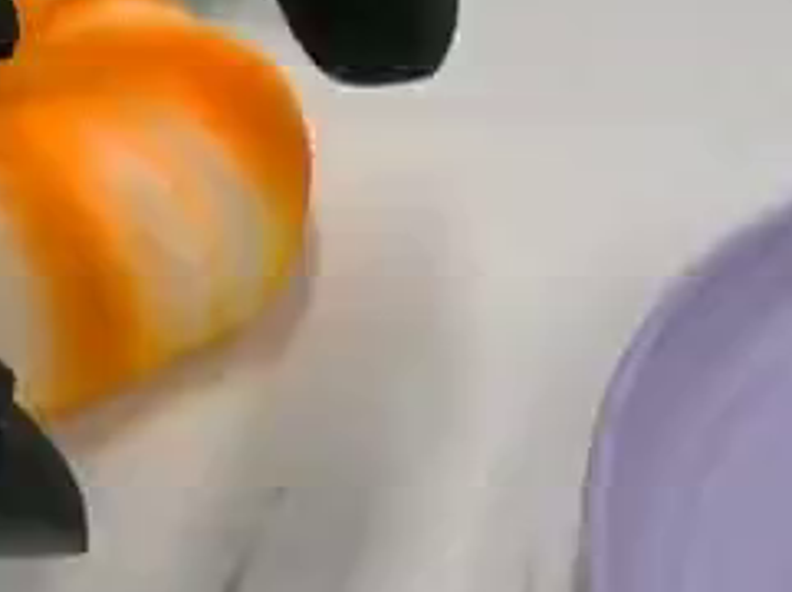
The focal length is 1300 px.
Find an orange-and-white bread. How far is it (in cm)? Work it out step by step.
Position in the image: (133, 195)
Opposite edges: (50, 414), (198, 20)
Size in the image = √((198 - 50)² + (414 - 20)²) = 421 px
True size ≈ 7.5 cm
Distance = focal length × true size / size in the image = 1300 × 7.5 / 421 = 23.2 cm
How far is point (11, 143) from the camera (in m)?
0.208
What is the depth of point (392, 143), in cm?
29.1
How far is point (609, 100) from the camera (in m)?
0.301
